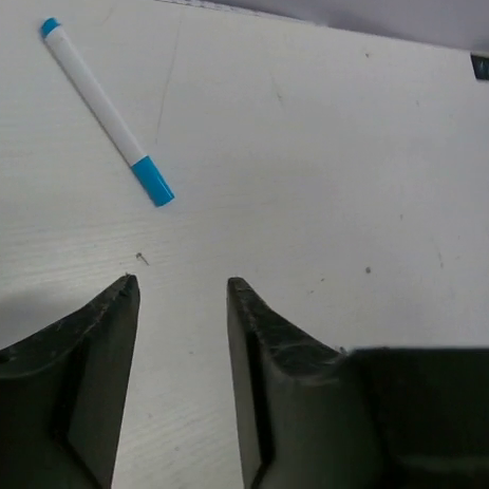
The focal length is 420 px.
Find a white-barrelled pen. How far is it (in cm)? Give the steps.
Location: (100, 100)
Opposite edges: (43, 21), (166, 203)
Span in pixels = sqrt((166 - 43)^2 + (203 - 21)^2) = 220 px
Physical span ≈ 12.5 cm
Depth = focal length * physical span / span in pixels = 420 * 12.5 / 220 = 23.9 cm
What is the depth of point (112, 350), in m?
0.108
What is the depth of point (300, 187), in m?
0.325
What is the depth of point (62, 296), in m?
0.224
